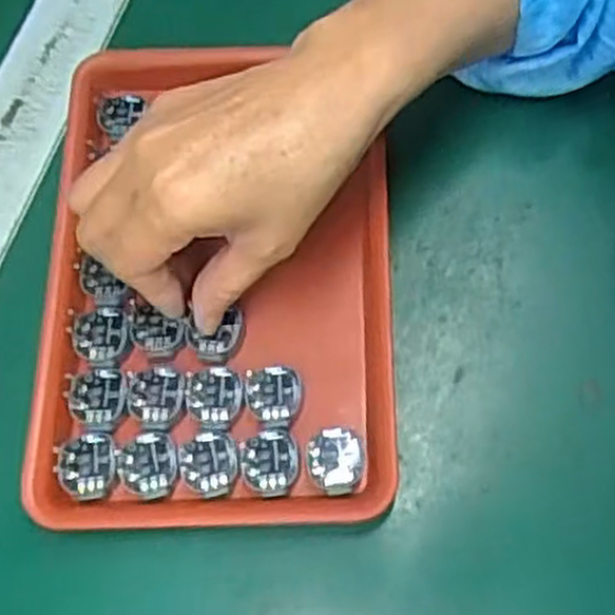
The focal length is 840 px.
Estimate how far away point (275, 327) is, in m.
0.369
